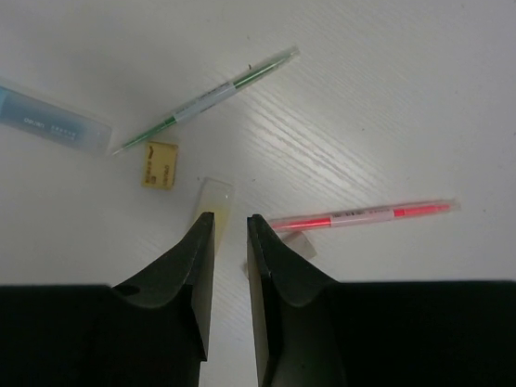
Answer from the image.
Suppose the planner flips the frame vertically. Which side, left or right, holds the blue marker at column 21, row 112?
left

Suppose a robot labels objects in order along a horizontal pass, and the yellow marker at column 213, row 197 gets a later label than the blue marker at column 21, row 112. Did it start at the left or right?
left

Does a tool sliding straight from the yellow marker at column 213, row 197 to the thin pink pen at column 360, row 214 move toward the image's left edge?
no

